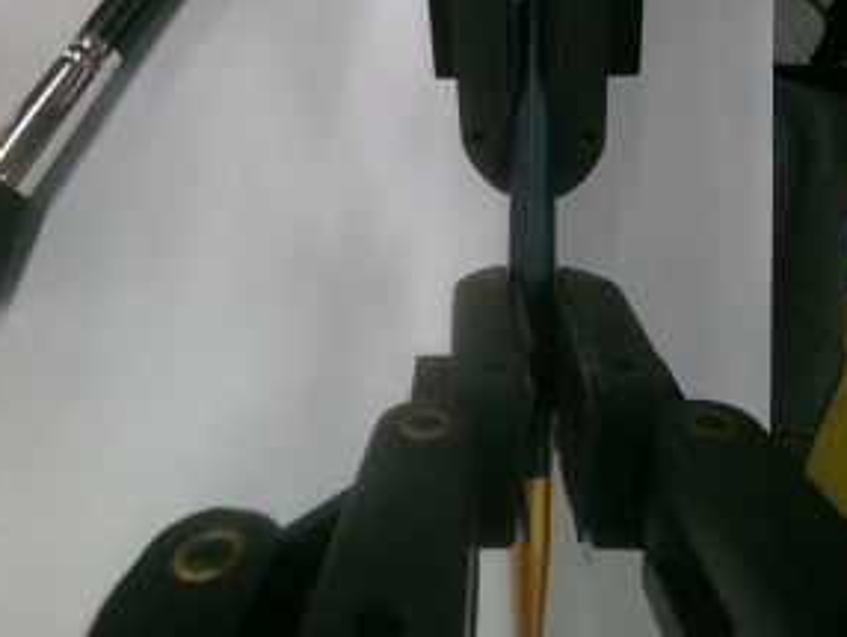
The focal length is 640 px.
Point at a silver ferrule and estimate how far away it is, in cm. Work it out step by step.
Pixel: (19, 155)
Edges: (1, 179), (104, 41)
Span in the image = √((104 − 1)² + (179 − 41)²) = 172 px
True span ≈ 4.4 cm
Depth = focal length × true span / span in the image = 640 × 4.4 / 172 = 16.4 cm
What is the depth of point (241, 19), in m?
0.186
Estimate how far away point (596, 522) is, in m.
0.078
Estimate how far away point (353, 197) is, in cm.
17.1
